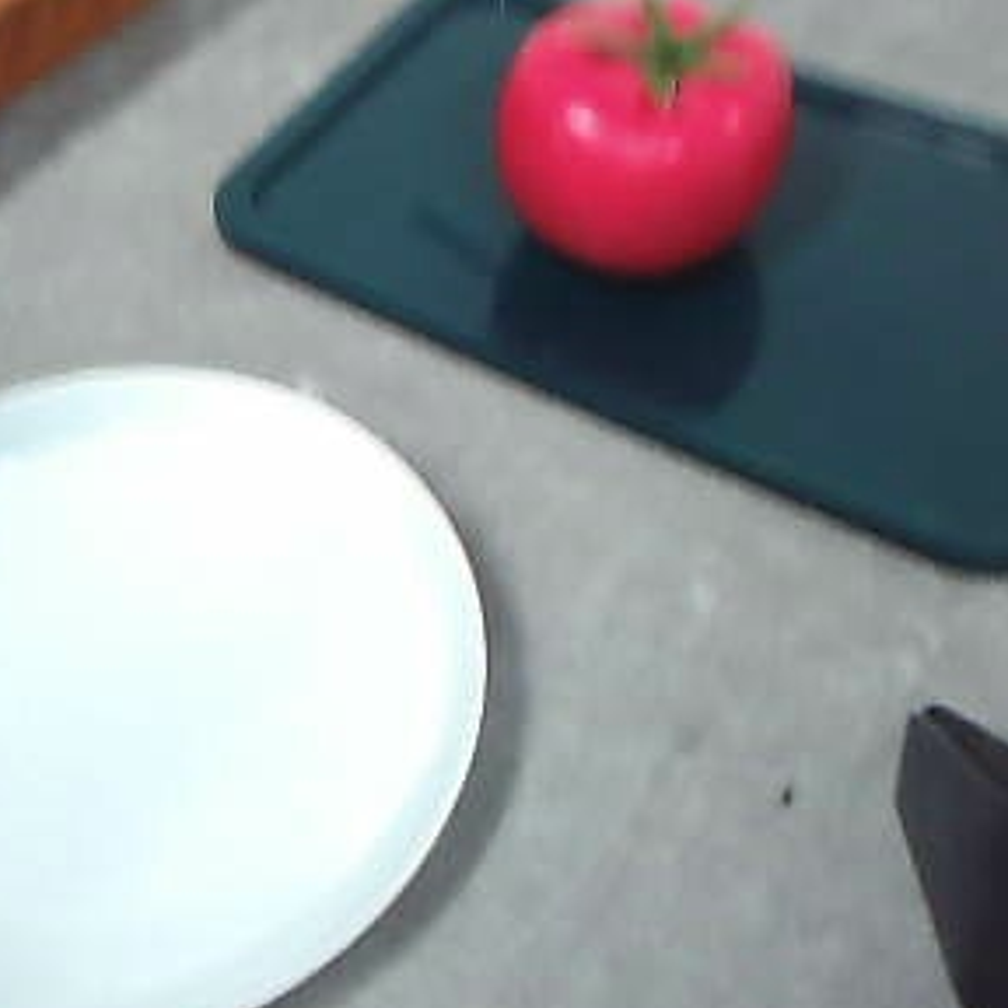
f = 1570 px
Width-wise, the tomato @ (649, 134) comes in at 79 millimeters.
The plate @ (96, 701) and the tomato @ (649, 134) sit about 206 millimeters from each other.
